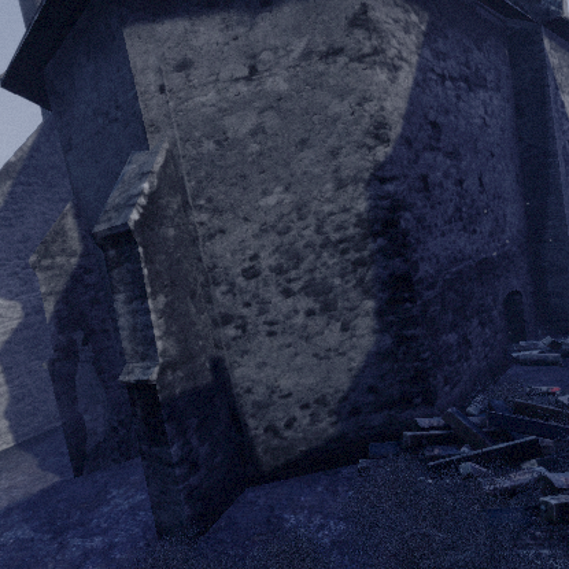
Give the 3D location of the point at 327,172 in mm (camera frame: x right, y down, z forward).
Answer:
(575, -1562, 6251)

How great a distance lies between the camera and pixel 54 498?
7.21 meters

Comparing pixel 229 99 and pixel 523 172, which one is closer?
pixel 229 99

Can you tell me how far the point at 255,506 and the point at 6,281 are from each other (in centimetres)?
858

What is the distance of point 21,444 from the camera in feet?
33.5

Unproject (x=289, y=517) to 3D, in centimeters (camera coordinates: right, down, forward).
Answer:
(6, 302, 557)

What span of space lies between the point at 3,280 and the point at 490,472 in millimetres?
11014

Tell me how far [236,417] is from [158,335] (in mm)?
1900

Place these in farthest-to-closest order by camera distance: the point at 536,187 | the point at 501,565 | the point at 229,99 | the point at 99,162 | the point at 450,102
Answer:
the point at 536,187 → the point at 450,102 → the point at 99,162 → the point at 229,99 → the point at 501,565

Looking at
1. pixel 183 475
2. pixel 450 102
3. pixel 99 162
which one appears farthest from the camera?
pixel 450 102

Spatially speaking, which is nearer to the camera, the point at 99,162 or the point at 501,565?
the point at 501,565

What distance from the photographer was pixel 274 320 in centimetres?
632

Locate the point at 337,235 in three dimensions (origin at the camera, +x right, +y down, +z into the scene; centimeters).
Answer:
(74, -69, 633)

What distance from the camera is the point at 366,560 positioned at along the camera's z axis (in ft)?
13.8

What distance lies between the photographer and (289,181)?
20.4 ft

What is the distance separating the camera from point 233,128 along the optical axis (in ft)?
20.0

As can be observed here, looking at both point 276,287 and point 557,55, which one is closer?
point 276,287

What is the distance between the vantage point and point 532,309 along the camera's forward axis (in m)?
10.8

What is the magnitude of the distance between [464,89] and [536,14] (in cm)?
346

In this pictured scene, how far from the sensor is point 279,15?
604cm

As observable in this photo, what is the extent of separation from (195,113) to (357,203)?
2559mm

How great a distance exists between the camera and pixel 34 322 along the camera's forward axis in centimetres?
1096

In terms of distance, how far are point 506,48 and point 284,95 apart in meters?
6.98
